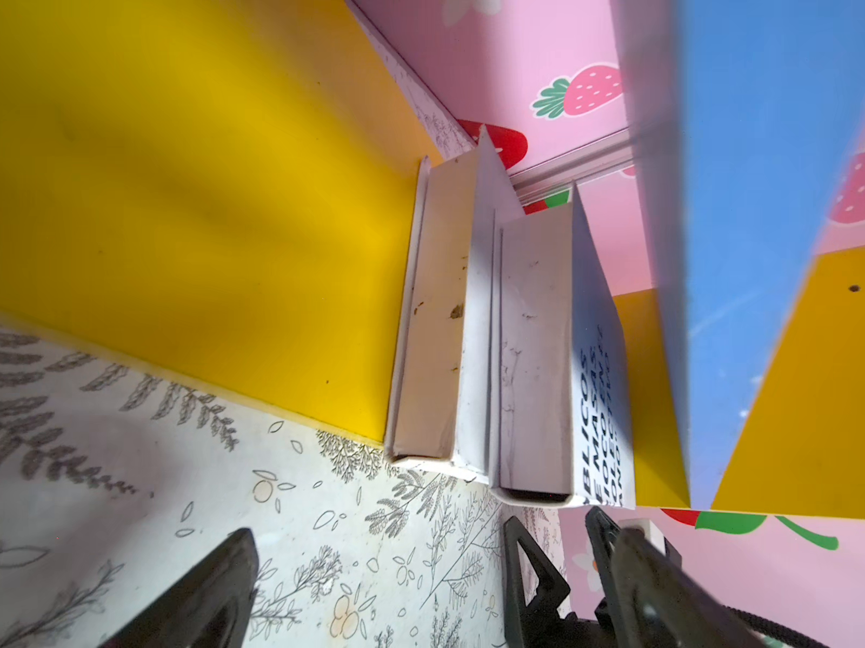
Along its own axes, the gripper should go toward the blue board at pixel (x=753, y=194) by 31 mm right and 84 mm up.
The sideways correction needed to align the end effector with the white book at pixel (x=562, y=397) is 59 mm right.
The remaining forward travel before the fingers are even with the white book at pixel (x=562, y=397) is 75 mm.
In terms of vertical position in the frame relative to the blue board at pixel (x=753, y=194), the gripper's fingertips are further down.
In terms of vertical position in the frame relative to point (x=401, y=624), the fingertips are further up.
